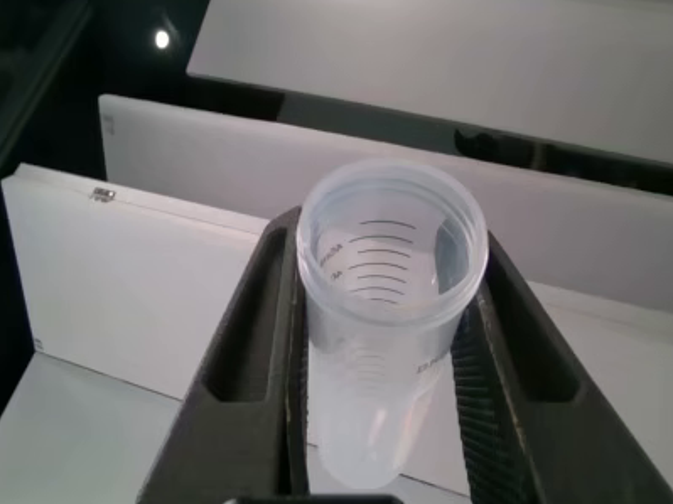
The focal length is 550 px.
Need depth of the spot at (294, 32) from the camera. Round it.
about 150 centimetres
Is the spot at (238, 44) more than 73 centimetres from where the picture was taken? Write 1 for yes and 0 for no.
1
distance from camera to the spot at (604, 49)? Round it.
about 140 centimetres
